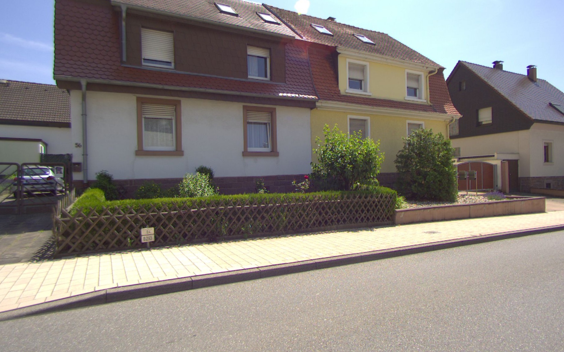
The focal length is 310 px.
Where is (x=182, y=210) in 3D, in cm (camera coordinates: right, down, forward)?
(-199, 66, 625)

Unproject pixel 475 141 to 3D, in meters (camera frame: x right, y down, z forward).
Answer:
(14.19, -2.46, 23.33)

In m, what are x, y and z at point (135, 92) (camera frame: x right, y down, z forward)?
(-4.63, -2.52, 9.86)

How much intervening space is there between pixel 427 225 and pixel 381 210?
4.01ft

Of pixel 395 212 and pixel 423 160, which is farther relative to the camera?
pixel 423 160

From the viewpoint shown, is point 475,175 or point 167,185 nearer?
point 167,185

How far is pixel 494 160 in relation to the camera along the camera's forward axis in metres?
19.7

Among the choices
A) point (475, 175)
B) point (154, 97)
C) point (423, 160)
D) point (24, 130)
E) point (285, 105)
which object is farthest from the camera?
point (24, 130)

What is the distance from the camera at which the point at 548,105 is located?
77.2 ft

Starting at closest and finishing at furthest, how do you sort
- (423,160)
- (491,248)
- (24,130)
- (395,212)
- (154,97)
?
(491,248) → (395,212) → (154,97) → (423,160) → (24,130)

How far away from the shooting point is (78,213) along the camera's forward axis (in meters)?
5.43

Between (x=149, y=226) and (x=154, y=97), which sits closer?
(x=149, y=226)

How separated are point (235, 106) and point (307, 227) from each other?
5.65 m

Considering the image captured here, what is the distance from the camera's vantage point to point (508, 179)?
813 inches

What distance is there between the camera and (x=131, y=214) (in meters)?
5.72

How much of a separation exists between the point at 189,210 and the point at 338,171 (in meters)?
4.67

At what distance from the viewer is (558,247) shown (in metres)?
6.79

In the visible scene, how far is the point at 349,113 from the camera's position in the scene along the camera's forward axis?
13852mm

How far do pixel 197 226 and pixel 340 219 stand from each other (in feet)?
12.7

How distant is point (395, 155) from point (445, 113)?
4.80 metres

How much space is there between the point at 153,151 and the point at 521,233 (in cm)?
1077

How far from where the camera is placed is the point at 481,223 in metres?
9.12

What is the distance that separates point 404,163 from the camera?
13075 millimetres
